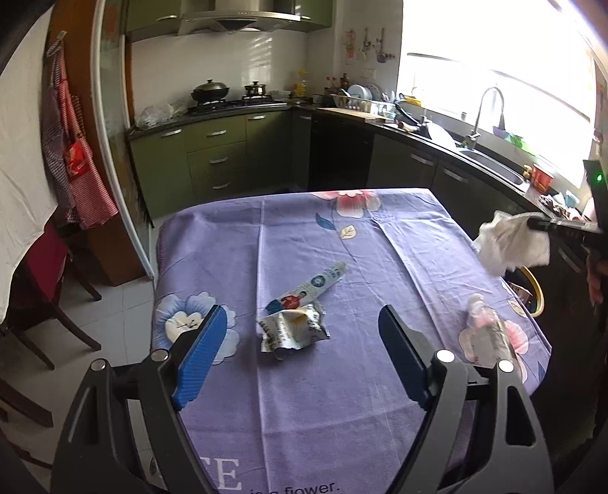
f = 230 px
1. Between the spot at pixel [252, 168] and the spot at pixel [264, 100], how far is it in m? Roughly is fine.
Approx. 0.63 meters.
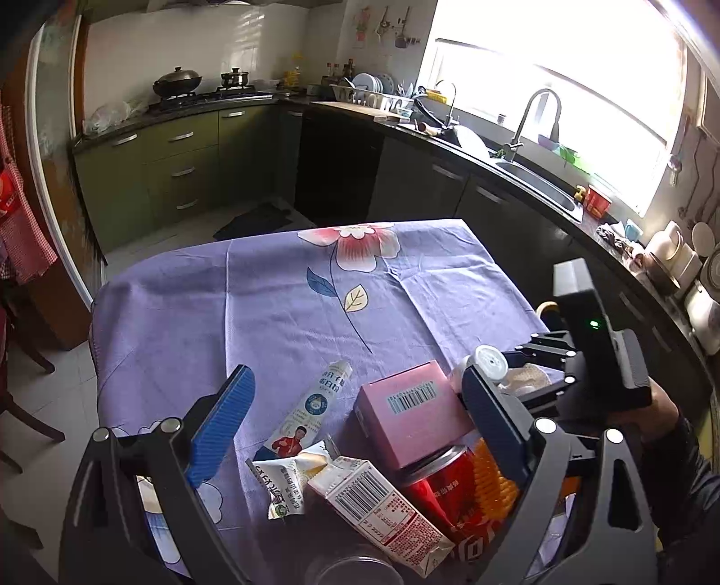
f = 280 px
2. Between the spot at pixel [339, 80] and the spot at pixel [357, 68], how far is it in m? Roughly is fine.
Approx. 0.26 meters.
